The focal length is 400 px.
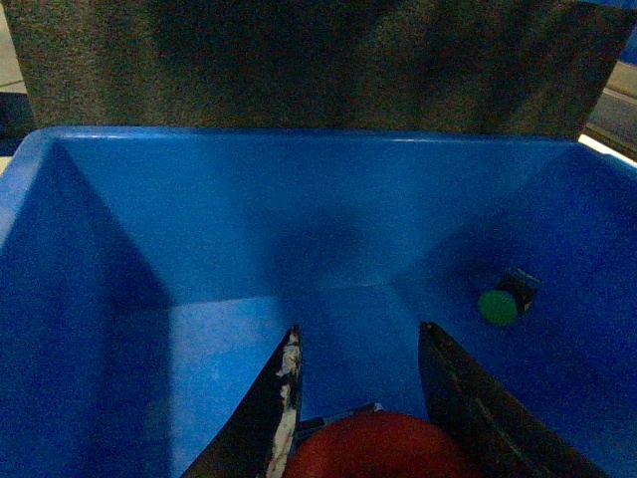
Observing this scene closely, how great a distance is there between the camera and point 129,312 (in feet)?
1.162

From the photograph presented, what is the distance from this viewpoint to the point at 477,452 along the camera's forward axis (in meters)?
0.074

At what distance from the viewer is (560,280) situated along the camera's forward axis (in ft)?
1.353

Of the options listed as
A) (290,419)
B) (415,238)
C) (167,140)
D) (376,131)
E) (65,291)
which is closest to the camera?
(290,419)

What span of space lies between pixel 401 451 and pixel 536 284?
41.7 centimetres

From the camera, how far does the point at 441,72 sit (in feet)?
1.077

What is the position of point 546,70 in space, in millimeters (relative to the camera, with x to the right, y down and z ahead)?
(198, -160, 359)

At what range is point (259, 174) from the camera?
12.33 inches

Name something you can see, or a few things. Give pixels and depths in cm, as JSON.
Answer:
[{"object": "red button", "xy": [373, 449], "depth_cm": 6.9}, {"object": "green button", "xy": [498, 306], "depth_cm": 40.2}]

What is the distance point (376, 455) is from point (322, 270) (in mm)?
329

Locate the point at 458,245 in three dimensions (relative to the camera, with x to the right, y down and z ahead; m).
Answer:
(0.141, -0.002, 0.431)

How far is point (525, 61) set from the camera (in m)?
0.346

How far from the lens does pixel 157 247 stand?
32.7cm

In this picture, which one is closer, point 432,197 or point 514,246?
point 432,197

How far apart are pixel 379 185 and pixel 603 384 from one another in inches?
11.08

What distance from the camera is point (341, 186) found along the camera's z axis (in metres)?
0.342

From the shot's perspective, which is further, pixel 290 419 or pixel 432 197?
pixel 432 197

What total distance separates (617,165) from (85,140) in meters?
0.431
